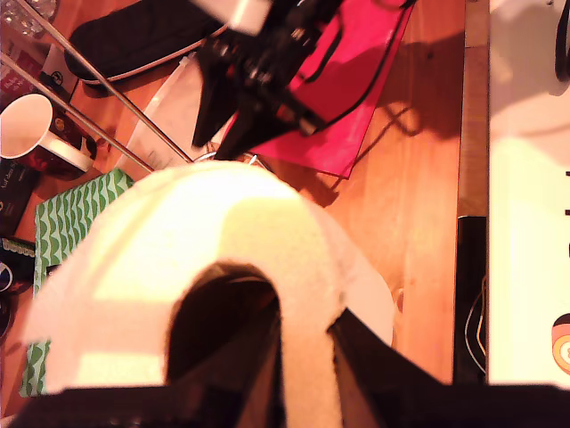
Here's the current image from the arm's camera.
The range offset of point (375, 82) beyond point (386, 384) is 36.2 cm.
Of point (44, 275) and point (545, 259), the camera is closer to point (545, 259).
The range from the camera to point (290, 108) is 33.5 cm.
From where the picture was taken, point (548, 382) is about 31.3 cm away.
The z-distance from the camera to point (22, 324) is 46.5 cm.
